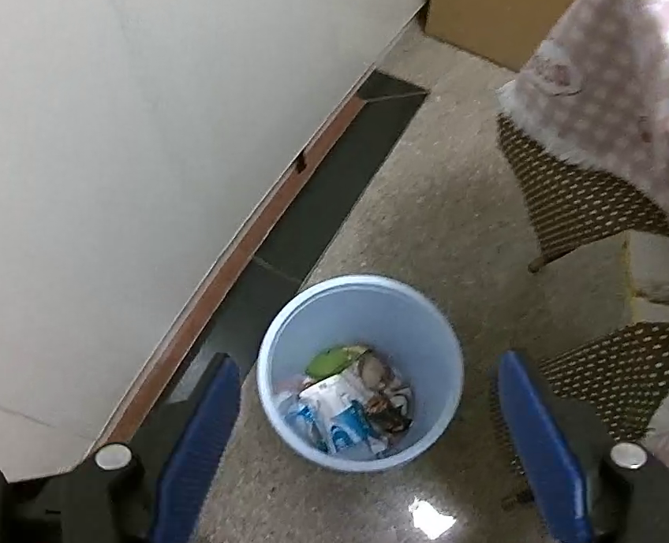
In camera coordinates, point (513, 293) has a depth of 35.3 inches.
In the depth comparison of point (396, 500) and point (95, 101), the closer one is point (95, 101).
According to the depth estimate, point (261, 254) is 37.0 inches from the camera.
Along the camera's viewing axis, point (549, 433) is 3.3 inches out.
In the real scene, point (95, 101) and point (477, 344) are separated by 28.6 inches, point to point.
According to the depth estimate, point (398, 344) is 29.2 inches from the camera.
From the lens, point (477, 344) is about 33.6 inches away.
